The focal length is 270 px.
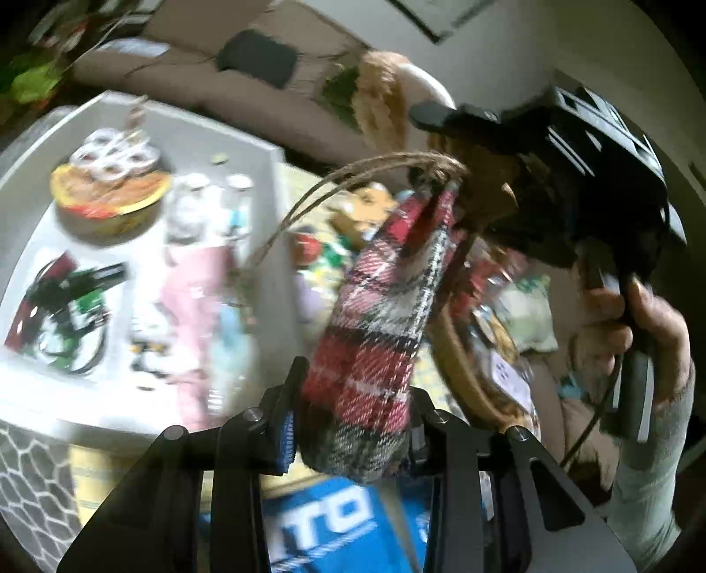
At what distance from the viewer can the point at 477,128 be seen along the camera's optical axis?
9.8 cm

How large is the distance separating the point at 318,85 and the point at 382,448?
5.296ft

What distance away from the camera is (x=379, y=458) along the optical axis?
0.069 metres

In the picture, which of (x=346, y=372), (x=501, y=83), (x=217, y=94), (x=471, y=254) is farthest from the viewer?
(x=501, y=83)

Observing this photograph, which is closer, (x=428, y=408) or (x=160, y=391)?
(x=428, y=408)

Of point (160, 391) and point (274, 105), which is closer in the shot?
point (160, 391)

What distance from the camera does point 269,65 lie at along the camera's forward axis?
2.941ft

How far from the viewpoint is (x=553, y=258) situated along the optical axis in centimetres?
15.7

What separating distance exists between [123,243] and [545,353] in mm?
1943

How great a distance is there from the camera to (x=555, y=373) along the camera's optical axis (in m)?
1.334

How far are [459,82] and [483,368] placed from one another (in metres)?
2.233

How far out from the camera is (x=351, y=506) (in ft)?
0.598

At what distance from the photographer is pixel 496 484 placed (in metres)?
0.056

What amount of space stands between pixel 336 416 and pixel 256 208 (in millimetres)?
327

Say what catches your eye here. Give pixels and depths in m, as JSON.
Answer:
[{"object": "white tray", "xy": [273, 212], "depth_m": 0.289}]

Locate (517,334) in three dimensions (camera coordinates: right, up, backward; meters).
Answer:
(0.808, -0.197, -1.098)

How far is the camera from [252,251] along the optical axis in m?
0.315

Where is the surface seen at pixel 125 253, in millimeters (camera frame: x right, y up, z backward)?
(-249, 44, -229)
